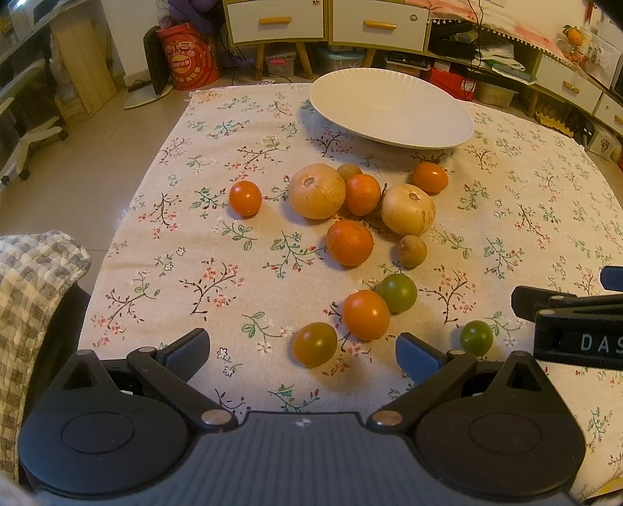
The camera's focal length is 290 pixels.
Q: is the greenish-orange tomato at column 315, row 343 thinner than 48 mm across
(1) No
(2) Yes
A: 2
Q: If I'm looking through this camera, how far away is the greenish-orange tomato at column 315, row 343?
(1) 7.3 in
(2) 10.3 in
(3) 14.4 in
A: 1
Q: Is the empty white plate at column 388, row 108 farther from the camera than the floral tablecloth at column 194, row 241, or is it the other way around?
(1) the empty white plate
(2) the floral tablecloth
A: 1
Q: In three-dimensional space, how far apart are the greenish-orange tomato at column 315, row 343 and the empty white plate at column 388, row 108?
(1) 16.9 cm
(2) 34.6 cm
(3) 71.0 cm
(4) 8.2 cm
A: 2
